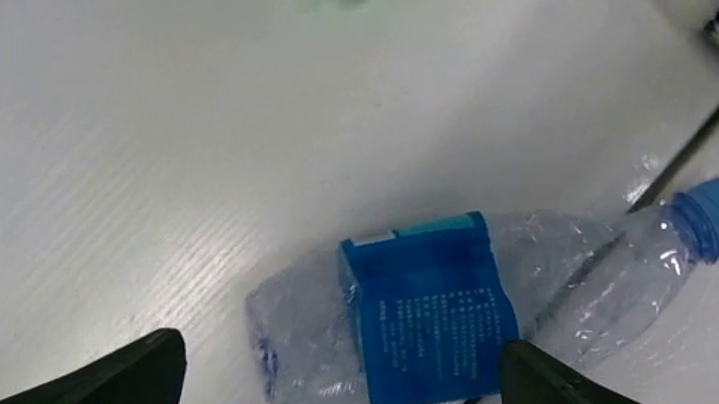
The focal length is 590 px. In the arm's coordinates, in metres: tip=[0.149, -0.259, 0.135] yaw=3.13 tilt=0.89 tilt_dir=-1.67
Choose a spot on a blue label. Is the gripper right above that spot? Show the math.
Blue label: pixel (430, 310)
Going straight down, the gripper lands at: (320, 319)
Offset right in the image ≈ 0.041 m
Offset up in the image ≈ 0.006 m
Image right, in the arm's axes = (cos(yaw), sin(yaw)) = (cos(3.13), sin(3.13)) = (-1.000, 0.012)
Image up, in the arm's axes = (-sin(yaw), cos(yaw)) = (-0.012, -1.000)
Move = offset right × image right + offset up × image up = 0.041 × (-1.000, 0.012) + 0.006 × (-0.012, -1.000) = (-0.041, -0.006) m
New position = tip + move = (0.149, -0.259) + (-0.041, -0.006) = (0.108, -0.265) m
Distance to move = √((-0.041)² + (-0.006)²) = 0.041 m
Lined up (within 0.02 m)? 0.041 ≥ 0.02, so no
